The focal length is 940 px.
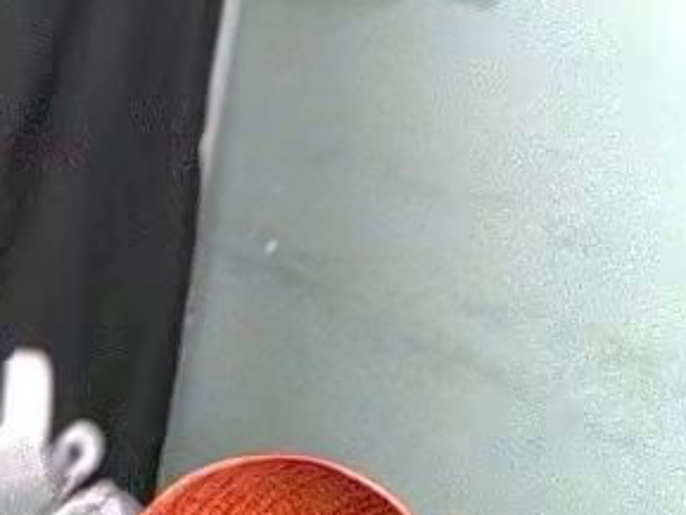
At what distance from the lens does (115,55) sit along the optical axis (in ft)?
2.920

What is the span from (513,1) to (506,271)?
8.83 inches

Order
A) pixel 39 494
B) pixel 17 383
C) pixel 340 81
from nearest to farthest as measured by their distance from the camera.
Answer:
pixel 39 494 → pixel 17 383 → pixel 340 81

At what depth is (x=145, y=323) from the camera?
972mm

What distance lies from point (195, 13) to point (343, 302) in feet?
1.052

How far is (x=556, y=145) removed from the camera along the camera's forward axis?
78.2 cm

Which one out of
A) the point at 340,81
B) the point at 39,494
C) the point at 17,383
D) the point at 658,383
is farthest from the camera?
the point at 340,81

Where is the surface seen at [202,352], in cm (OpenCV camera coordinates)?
(-15.3, 10.3, 101.1)

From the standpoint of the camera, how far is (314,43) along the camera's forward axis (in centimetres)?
89.5

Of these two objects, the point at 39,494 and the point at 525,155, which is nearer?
the point at 39,494

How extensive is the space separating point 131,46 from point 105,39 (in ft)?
0.090

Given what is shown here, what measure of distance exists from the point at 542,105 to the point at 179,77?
358mm

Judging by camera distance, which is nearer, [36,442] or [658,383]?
[36,442]

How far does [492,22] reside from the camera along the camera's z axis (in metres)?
0.798

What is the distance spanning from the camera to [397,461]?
89.1cm

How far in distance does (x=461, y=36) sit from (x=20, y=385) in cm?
56.9

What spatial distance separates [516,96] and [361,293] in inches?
9.11

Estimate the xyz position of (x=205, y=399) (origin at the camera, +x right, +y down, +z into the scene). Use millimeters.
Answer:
(-151, 154, 1014)

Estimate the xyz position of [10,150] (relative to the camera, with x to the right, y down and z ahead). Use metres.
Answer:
(-0.322, -0.103, 0.868)

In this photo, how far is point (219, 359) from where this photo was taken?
99.8 cm

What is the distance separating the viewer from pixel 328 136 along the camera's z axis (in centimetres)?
89.8

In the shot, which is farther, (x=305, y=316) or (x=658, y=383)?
(x=305, y=316)

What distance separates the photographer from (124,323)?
97.4cm
